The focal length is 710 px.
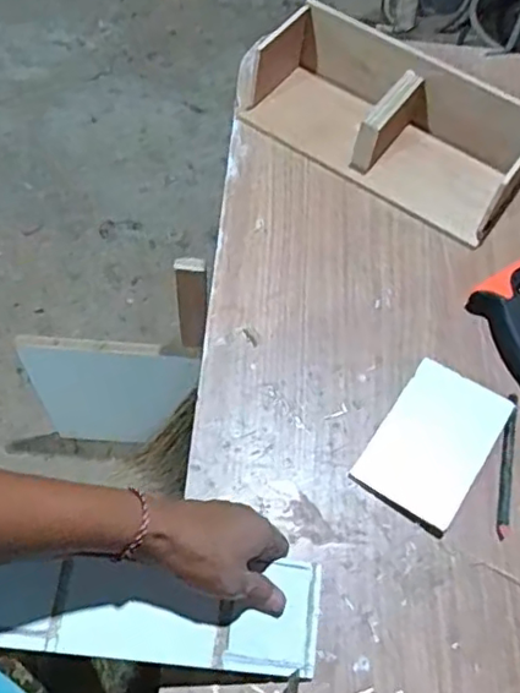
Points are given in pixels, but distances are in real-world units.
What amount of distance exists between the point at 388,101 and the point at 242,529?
0.415 metres

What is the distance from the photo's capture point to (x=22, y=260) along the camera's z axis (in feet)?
5.082

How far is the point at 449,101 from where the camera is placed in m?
0.832

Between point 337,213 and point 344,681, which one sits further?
point 337,213

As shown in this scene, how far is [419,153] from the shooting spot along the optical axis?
0.698 meters

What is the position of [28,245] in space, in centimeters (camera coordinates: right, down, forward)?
(-51.1, -22.2, 155.9)

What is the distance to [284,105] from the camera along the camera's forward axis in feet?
2.358

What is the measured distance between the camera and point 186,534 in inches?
16.09

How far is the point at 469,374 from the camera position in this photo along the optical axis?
58.3cm

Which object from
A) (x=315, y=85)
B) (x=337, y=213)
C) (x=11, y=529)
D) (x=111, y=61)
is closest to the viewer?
(x=11, y=529)

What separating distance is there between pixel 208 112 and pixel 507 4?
2.996 ft

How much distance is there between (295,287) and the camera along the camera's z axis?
2.012ft

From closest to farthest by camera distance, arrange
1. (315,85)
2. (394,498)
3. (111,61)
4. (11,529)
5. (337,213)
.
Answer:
(11,529) → (394,498) → (337,213) → (315,85) → (111,61)

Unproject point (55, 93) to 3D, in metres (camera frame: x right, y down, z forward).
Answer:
(-0.509, -0.628, 1.774)

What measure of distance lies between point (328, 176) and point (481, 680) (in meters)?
0.441

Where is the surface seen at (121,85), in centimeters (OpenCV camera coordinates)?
(-34.5, -64.9, 177.9)

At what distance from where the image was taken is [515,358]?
58.7 centimetres

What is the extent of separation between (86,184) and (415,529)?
4.394 feet

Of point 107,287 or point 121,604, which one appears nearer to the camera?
point 121,604

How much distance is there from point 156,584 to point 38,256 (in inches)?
48.73

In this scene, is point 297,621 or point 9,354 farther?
point 9,354

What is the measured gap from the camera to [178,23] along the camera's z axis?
6.277 feet

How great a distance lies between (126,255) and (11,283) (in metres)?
0.251
